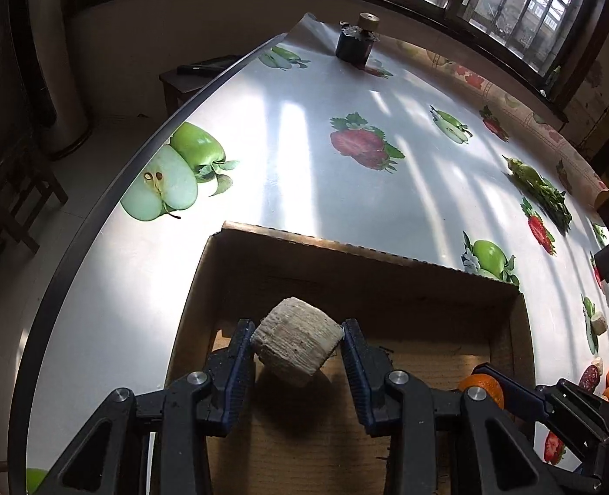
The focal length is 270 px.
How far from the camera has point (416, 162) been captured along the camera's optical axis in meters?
0.241

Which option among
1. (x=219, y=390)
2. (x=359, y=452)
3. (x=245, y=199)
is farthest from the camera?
(x=245, y=199)

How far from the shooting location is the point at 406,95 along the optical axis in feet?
1.100

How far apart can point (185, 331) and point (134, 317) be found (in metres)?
0.042

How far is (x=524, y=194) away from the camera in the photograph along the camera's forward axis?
28.4 centimetres

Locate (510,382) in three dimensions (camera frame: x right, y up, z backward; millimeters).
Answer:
(115, -73, -101)

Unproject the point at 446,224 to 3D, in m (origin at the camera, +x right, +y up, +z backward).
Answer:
(0.121, 0.021, -0.206)

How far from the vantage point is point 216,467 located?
0.302ft

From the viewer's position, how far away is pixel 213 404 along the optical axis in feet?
0.215

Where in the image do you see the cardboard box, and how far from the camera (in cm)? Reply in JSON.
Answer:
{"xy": [356, 252], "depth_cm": 12.7}

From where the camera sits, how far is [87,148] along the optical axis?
1.102 meters

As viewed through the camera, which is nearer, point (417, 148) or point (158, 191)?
point (158, 191)

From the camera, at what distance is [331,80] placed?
12.04 inches

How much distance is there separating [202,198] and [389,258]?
122mm

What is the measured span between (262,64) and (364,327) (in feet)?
1.005

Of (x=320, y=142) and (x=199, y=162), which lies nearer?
(x=199, y=162)

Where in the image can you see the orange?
[485, 383]

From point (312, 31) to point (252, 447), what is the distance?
0.523 m

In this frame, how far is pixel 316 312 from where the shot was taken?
10.5cm
